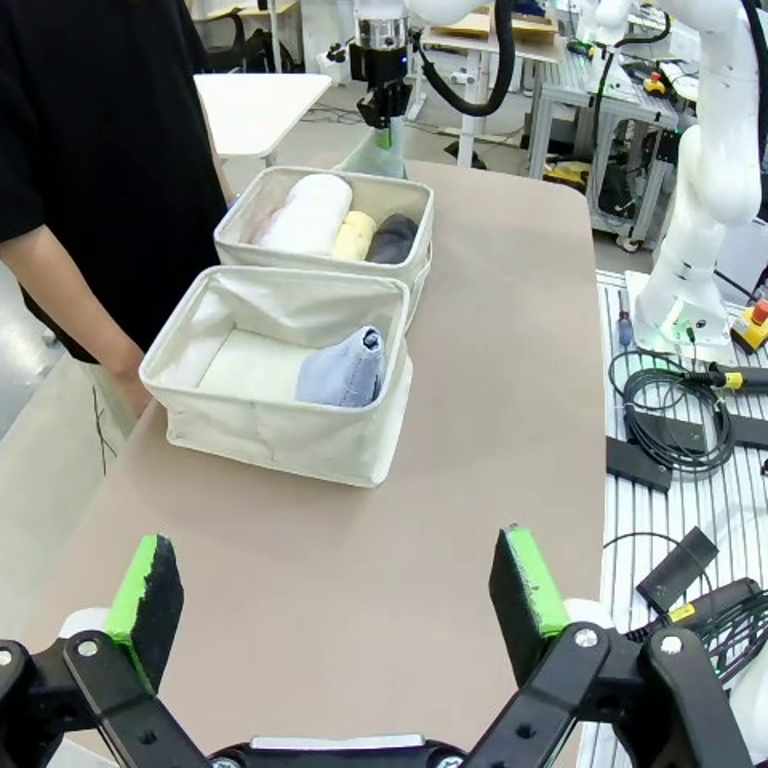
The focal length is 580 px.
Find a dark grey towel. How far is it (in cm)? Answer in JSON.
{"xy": [396, 236], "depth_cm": 85.4}
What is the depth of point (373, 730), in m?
0.48
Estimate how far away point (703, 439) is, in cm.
82.7
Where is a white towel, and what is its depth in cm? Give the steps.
Position in the image: (303, 228)
Edges: (286, 205), (339, 228)
Span in the image = √((339 - 286)² + (228 - 205)²) = 58 px
Real span ≈ 8.5 cm
Depth = focal length · real span / span in the image = 580 · 8.5 / 58 = 85.0 cm
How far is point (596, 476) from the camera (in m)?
0.65
